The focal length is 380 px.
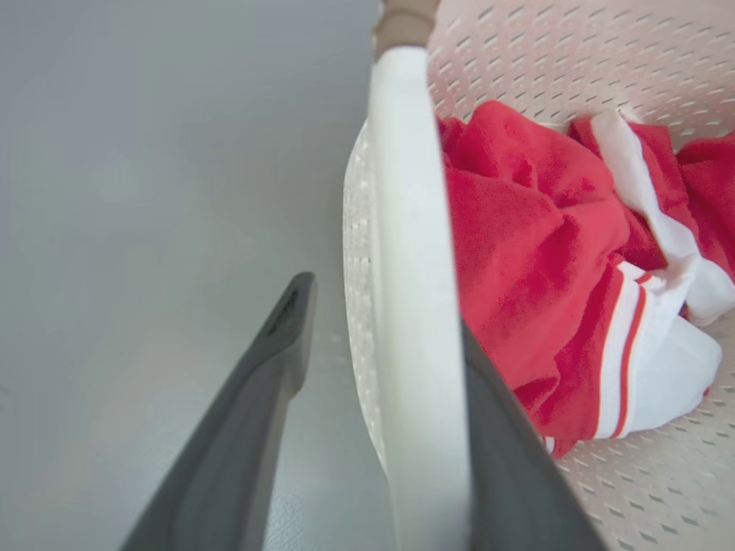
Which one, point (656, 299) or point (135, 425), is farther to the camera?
point (135, 425)

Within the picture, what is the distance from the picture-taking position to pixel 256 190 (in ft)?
0.671

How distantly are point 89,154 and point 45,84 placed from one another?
0.047 m

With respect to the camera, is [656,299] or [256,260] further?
[256,260]

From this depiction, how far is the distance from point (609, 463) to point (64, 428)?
0.929ft

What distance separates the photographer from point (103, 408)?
198 mm

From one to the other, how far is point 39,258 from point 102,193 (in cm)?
4.8

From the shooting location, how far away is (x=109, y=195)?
0.196 m

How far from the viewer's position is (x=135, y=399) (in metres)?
0.202

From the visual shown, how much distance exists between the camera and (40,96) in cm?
18.9

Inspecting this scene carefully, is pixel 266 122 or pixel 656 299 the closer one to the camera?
pixel 656 299

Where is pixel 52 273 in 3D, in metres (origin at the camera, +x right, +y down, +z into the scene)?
(-0.170, -0.001, 0.191)

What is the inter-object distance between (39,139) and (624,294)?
11.51 inches

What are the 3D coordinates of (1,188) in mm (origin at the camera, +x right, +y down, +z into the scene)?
(-197, -47, 185)

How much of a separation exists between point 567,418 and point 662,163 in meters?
0.130

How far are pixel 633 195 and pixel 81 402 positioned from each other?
0.296m

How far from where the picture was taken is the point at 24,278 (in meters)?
0.187

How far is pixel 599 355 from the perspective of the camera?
14.6 cm

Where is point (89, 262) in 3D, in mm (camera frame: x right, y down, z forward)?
(-151, -7, 195)

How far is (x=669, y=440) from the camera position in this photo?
0.195 metres

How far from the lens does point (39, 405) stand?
18.8 centimetres
